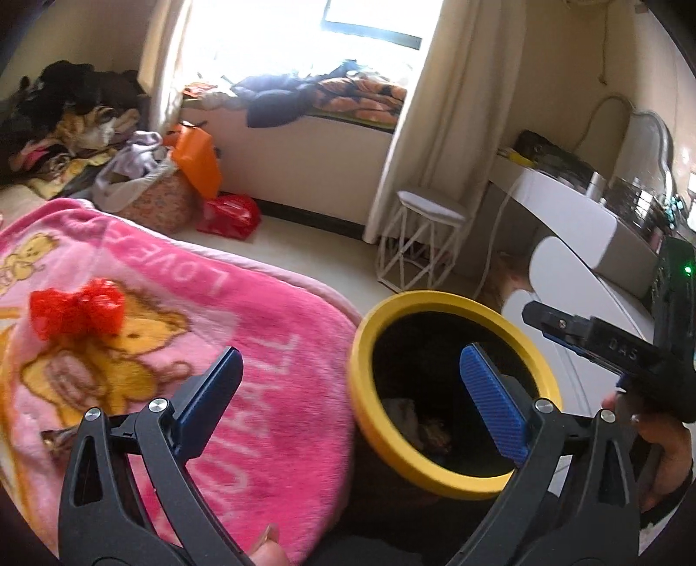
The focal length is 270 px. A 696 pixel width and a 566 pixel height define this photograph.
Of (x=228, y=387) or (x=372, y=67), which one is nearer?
(x=228, y=387)

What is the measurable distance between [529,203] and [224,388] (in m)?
0.987

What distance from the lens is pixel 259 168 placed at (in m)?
1.412

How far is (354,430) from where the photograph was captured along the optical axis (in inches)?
8.54

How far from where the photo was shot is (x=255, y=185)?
1.473 meters

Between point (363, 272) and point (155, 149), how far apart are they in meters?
1.302

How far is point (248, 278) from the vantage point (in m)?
0.324

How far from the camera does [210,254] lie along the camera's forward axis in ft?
1.152

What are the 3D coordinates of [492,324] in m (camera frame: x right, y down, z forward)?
(0.204, 0.067, 0.336)

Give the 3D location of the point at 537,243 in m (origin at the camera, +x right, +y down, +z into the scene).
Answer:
(1.031, -0.185, 1.192)

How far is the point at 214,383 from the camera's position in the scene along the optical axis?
0.271ft

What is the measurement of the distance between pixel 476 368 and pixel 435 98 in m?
1.239

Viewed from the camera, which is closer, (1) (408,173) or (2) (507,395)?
(2) (507,395)

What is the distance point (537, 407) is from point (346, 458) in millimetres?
181

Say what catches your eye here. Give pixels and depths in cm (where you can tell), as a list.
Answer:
- orange bag (195, 160): 112.5 cm
- white wire stool (426, 240)
- red bag (230, 215): 128.3 cm
- pink blanket (260, 330): 26.7 cm
- yellow-rimmed black trash bin (452, 304): 34.6 cm
- crumpled red plastic wrapper (78, 311)

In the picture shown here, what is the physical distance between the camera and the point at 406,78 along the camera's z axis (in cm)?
113.6

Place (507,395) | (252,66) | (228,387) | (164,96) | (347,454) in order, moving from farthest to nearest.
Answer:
(252,66) > (164,96) > (347,454) > (228,387) > (507,395)

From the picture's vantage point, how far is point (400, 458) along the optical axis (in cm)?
16.2
